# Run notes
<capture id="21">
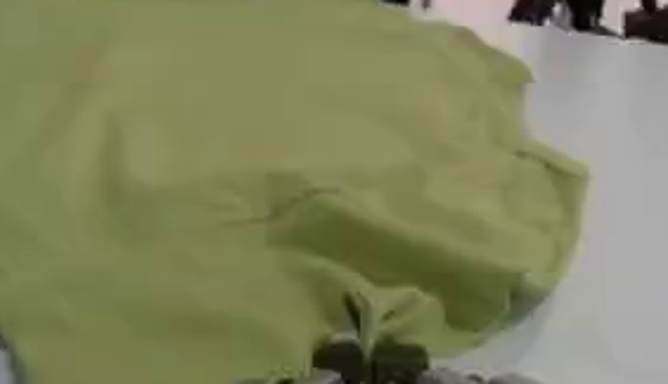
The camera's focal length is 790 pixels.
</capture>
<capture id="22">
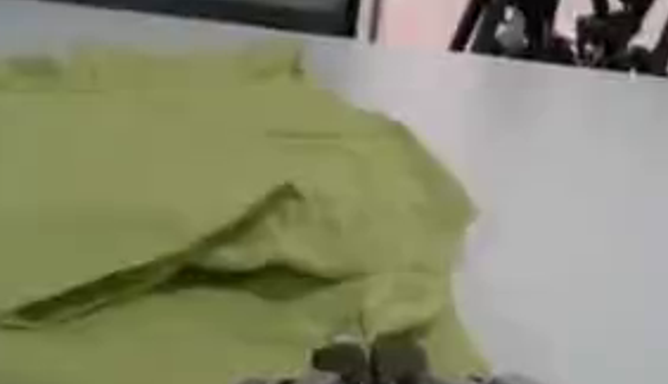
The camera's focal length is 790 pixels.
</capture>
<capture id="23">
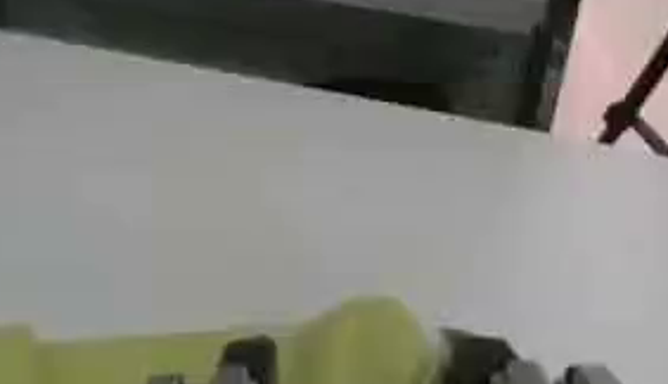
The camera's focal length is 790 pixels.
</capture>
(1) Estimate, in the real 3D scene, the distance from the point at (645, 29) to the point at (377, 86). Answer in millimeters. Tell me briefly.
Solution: About 397 millimeters apart.
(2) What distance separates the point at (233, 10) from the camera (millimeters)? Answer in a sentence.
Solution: Its depth is about 1210 millimeters.
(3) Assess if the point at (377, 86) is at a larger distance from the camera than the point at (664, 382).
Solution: yes
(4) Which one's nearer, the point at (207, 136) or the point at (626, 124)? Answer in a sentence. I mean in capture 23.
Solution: The point at (207, 136) is closer.
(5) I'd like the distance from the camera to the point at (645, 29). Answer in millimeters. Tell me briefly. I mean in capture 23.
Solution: Around 1121 millimeters.
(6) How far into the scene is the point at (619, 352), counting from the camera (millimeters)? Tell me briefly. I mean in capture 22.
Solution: Around 282 millimeters.
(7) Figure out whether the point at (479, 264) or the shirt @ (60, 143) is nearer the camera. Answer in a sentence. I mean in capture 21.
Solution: The point at (479, 264) is the nearer one.
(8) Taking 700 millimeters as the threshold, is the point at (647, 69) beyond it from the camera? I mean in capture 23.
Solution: yes
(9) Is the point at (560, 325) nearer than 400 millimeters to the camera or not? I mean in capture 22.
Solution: yes
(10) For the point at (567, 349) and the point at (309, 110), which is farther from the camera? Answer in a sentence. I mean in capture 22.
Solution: The more distant is the point at (309, 110).
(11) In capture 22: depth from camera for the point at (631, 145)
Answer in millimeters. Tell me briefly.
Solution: 459 millimeters.
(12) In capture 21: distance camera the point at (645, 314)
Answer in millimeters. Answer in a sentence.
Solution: It's 267 millimeters away.
